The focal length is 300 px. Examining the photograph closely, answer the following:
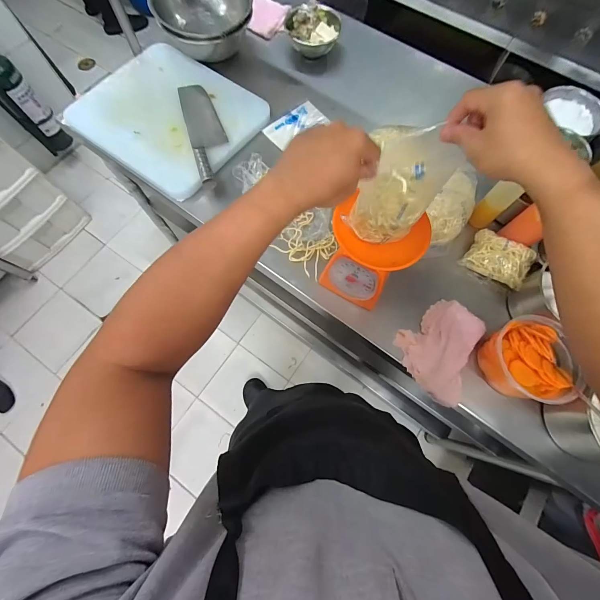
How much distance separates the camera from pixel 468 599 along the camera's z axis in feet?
0.576

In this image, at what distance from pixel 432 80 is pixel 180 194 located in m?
0.753

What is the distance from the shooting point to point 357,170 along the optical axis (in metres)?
0.307

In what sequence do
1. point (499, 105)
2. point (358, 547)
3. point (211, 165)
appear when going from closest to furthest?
point (358, 547) < point (499, 105) < point (211, 165)

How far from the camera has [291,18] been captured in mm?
799

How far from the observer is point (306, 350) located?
142.0 cm

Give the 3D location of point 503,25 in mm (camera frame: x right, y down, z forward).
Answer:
(881, -1184, 1285)

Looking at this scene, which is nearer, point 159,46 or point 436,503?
point 436,503

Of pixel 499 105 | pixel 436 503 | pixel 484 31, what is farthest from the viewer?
pixel 484 31

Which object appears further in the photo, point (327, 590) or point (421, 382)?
point (421, 382)

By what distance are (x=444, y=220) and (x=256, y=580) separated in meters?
0.609

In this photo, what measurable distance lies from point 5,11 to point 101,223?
95.2 cm

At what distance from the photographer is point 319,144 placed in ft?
0.902

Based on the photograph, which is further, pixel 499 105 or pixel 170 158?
pixel 170 158

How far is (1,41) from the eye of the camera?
1339 mm

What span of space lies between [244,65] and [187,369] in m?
1.182

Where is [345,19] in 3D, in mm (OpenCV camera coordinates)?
(125, -773, 820)

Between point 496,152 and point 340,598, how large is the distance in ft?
1.277

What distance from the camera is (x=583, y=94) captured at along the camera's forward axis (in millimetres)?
710

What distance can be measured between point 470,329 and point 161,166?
73.6 centimetres

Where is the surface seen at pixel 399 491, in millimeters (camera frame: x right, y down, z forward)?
(85, 163, 253)

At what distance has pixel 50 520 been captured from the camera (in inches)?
6.59

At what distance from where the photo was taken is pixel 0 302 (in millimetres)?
1462
